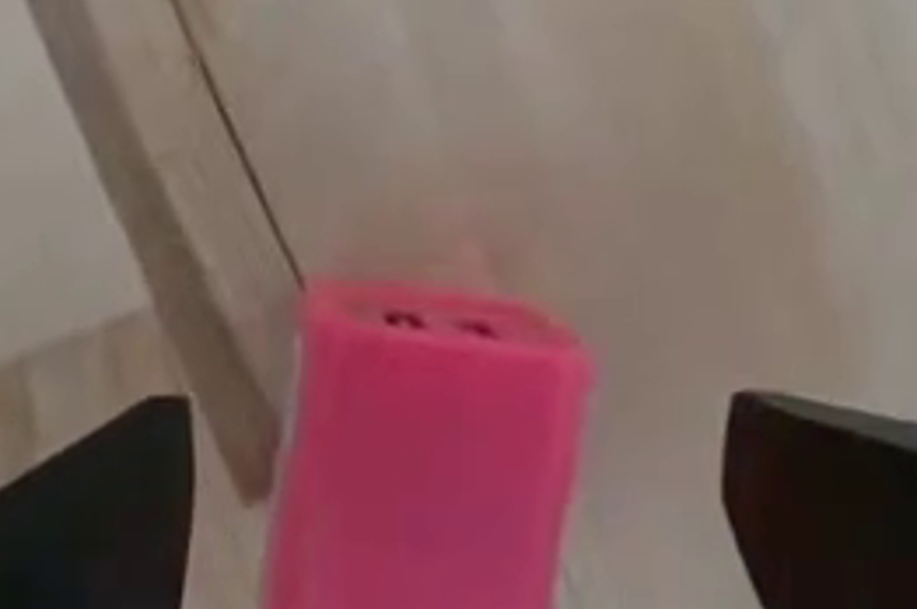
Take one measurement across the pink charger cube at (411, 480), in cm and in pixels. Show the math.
Actual size ≈ 3.1 cm
Endpoints: (285, 461), (568, 505)
Apparent size = √((568 - 285)² + (505 - 461)²) = 286 px
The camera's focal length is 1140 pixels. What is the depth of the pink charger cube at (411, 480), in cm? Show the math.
Depth = focal length · actual size / apparent size = 1140 · 3.1 / 286 = 12.4 cm
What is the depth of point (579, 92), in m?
0.154
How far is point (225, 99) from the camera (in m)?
0.150
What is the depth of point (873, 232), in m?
0.158
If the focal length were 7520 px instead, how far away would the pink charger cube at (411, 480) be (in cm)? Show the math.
Depth = focal length · actual size / apparent size = 7520 · 3.1 / 286 = 81.5 cm
